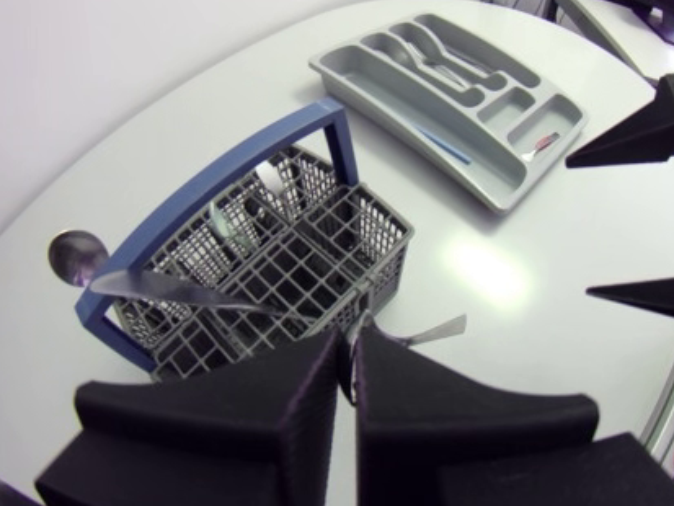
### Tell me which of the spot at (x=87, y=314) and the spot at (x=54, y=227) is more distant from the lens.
the spot at (x=54, y=227)

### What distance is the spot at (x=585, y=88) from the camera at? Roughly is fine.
53 centimeters

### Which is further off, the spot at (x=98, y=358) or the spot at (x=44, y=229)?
the spot at (x=44, y=229)

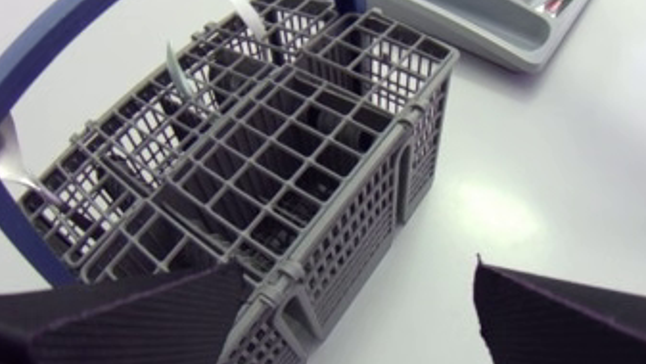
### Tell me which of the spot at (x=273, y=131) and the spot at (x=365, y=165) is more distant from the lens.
the spot at (x=273, y=131)

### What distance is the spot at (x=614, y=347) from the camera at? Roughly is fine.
4 centimeters

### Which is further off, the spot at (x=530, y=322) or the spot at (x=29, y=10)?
the spot at (x=29, y=10)

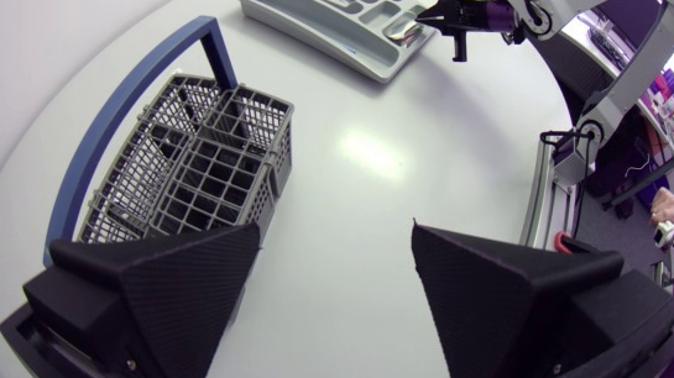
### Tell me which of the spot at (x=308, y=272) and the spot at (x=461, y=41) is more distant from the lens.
the spot at (x=461, y=41)

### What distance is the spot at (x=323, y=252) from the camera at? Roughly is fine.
32 centimeters

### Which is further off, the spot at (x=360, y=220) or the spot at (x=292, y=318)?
the spot at (x=360, y=220)

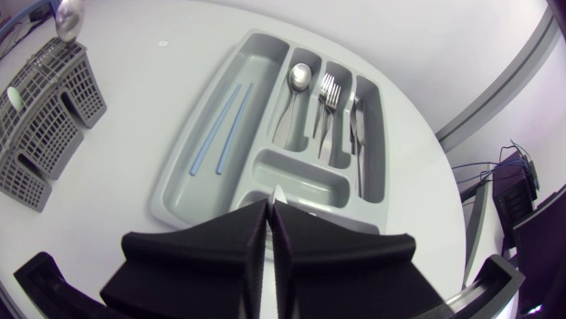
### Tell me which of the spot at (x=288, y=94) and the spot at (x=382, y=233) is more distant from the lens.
the spot at (x=288, y=94)

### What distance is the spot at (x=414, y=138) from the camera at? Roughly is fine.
44 centimeters

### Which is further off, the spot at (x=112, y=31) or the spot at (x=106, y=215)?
the spot at (x=112, y=31)

